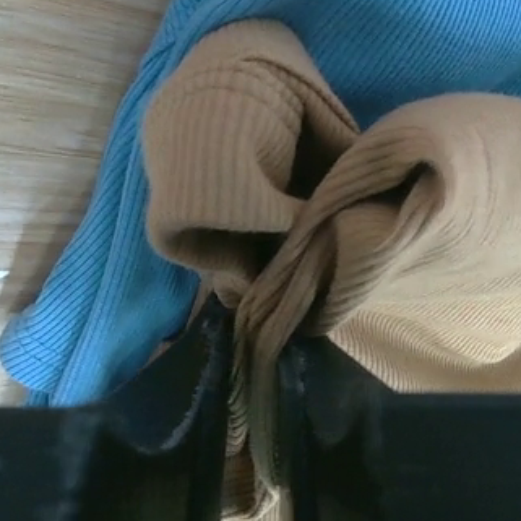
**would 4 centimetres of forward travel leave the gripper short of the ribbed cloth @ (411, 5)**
No

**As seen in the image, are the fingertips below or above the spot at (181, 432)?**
Above

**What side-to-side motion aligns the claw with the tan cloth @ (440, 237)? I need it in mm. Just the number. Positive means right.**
+33

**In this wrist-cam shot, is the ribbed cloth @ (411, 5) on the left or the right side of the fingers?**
right

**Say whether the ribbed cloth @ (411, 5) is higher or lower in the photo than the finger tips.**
Higher

